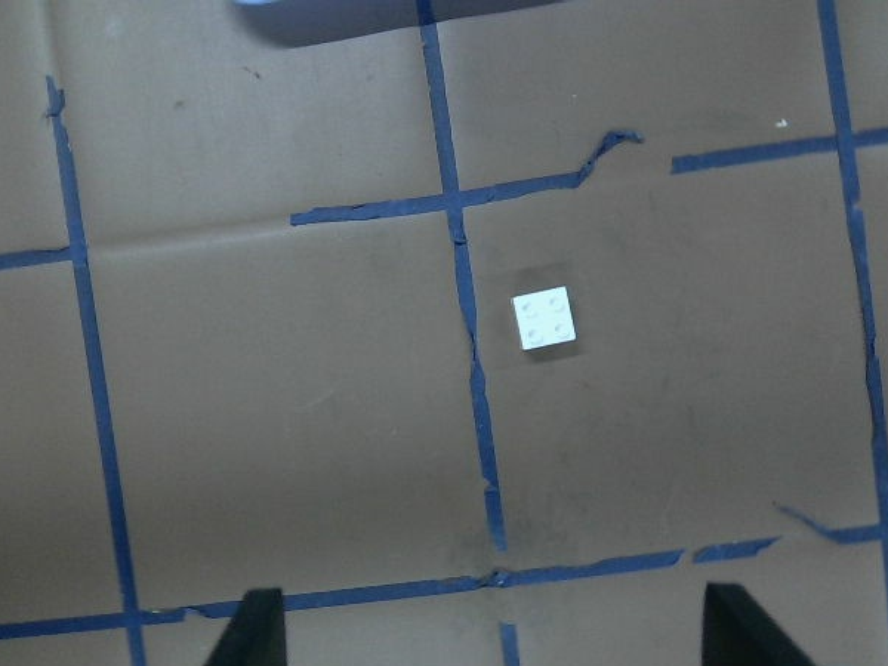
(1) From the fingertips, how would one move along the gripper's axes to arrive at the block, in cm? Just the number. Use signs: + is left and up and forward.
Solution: -5.2, 5.8, 25.4
